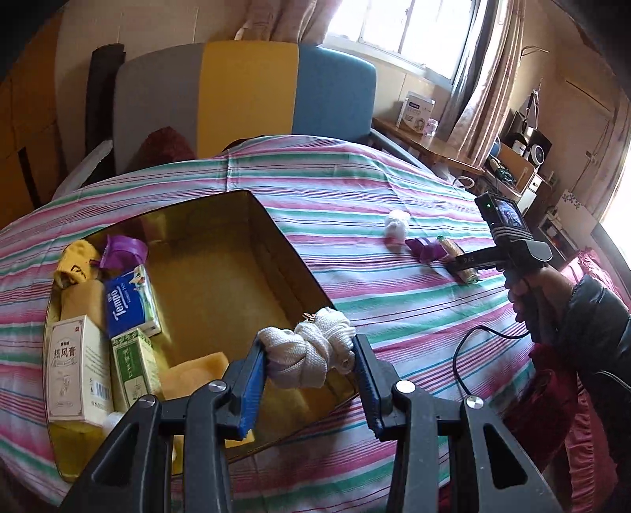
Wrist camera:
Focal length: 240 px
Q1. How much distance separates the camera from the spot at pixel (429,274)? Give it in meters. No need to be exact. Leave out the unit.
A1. 0.34

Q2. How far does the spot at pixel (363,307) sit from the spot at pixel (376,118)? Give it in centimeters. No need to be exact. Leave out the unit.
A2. 134

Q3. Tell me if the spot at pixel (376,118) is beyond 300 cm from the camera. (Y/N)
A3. N

